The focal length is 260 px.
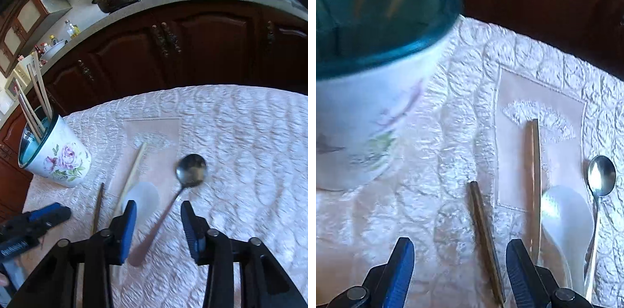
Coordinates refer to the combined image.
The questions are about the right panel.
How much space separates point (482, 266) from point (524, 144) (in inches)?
4.41

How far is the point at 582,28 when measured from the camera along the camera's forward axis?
24.21 inches

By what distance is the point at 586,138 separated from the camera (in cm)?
25.0

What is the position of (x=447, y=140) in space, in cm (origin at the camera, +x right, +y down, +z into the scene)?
(-1.8, -1.1, 19.9)

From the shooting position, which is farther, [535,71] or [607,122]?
[607,122]

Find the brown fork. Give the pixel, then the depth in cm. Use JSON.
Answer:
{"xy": [488, 243], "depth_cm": 16.3}

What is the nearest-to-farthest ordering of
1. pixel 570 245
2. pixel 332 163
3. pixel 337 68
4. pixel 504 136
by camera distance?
pixel 337 68, pixel 332 163, pixel 570 245, pixel 504 136

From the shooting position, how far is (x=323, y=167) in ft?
0.386

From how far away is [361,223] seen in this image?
0.472 feet

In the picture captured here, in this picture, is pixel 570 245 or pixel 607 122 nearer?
pixel 570 245

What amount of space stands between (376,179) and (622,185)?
245mm

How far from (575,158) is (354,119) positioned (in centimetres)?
20.7

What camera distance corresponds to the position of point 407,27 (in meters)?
0.109

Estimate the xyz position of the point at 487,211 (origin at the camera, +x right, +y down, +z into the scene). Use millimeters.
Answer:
(12, 40, 176)

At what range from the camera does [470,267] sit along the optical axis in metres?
0.150

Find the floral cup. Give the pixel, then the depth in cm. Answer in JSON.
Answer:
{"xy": [329, 80], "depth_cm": 6.5}

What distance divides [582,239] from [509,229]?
70mm

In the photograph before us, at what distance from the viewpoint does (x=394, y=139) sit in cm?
13.5

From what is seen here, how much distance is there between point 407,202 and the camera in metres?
0.162
